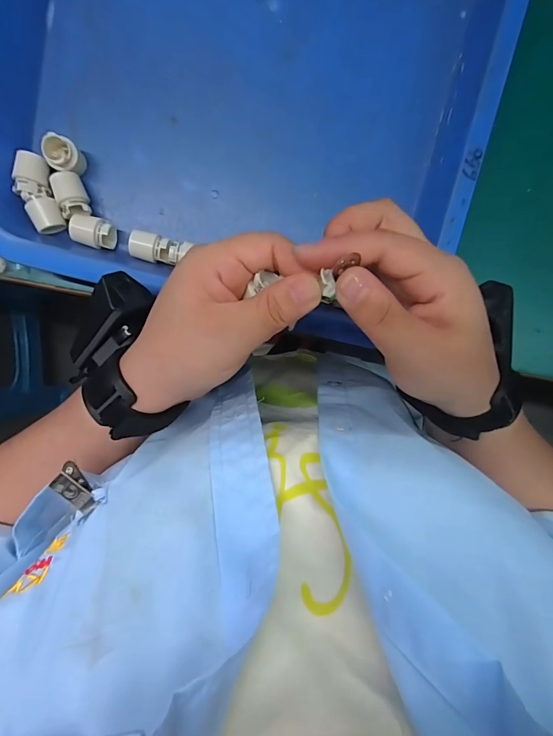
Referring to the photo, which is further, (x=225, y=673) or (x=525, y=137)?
(x=525, y=137)

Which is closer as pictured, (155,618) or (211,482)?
(155,618)

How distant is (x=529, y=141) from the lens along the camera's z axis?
13.00 inches

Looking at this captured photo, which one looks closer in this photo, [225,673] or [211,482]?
[225,673]

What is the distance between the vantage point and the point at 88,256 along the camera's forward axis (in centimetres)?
29.1

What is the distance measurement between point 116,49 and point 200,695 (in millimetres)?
379

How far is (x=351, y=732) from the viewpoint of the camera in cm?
13.6

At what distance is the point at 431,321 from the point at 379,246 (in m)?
0.044

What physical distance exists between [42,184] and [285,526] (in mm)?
282

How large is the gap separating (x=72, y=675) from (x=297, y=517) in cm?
10.6

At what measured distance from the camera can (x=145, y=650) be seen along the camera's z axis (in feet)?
0.464

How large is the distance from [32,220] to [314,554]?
0.289 metres

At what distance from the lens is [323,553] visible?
181 mm

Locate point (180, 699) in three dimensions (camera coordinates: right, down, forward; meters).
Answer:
(-0.028, 0.098, 0.110)

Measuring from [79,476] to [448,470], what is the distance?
0.198m

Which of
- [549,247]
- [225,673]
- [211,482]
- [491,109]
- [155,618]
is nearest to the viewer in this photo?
[225,673]

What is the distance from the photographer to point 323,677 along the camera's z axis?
0.150 metres

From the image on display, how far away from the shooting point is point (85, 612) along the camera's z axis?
155mm

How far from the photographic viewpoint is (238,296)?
19.8 centimetres

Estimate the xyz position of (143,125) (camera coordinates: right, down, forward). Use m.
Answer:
(-0.096, -0.177, 0.290)

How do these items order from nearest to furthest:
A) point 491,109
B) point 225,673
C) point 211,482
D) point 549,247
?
point 225,673
point 211,482
point 491,109
point 549,247

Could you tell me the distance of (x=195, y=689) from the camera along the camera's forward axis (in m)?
0.113

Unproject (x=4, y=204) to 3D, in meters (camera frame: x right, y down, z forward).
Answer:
(-0.184, -0.110, 0.270)
